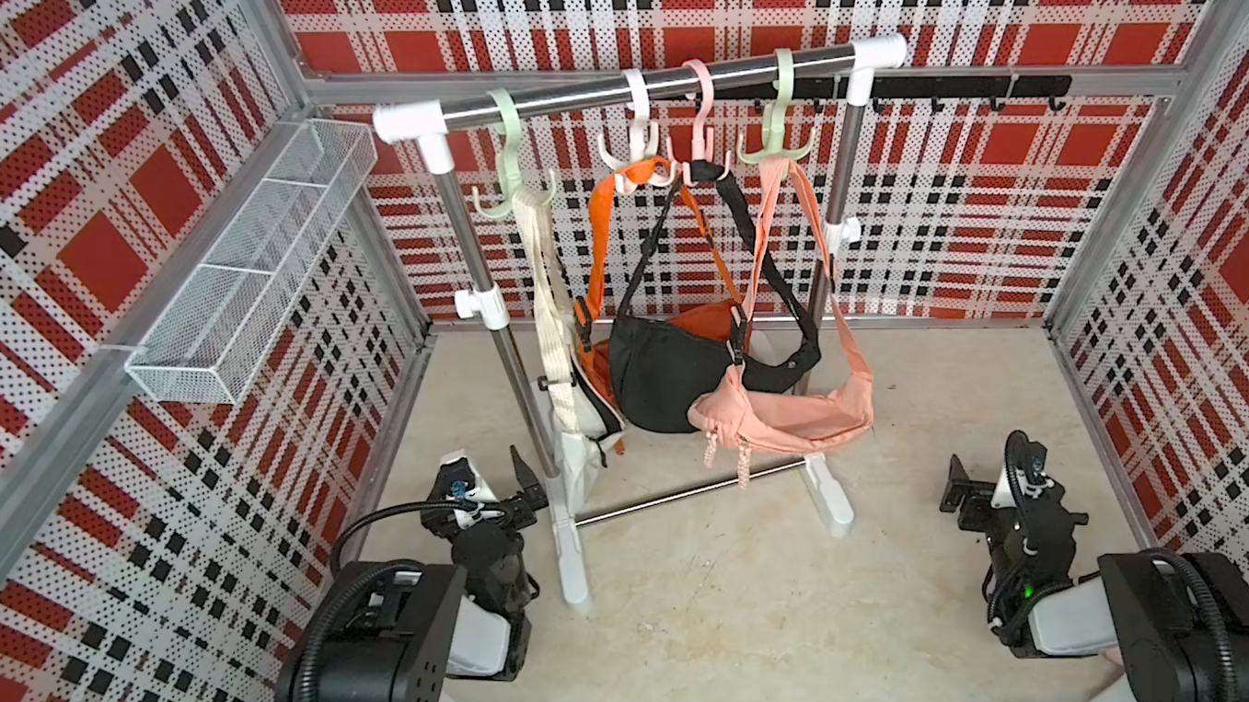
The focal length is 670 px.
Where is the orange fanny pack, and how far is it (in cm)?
(597, 351), 82.9 cm
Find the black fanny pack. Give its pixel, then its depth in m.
(659, 373), 0.834 m
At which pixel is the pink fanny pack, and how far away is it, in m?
(744, 414), 0.801 m
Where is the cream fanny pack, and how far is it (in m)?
(577, 418), 0.741 m
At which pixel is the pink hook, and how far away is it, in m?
(703, 147), 0.649 m
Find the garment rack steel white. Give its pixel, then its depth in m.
(483, 305), 0.703 m
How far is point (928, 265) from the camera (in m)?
1.210
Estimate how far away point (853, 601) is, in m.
0.907
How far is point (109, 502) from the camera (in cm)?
63.6
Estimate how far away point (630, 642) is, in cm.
87.4
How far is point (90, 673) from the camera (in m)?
0.615
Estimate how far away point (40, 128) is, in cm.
57.6
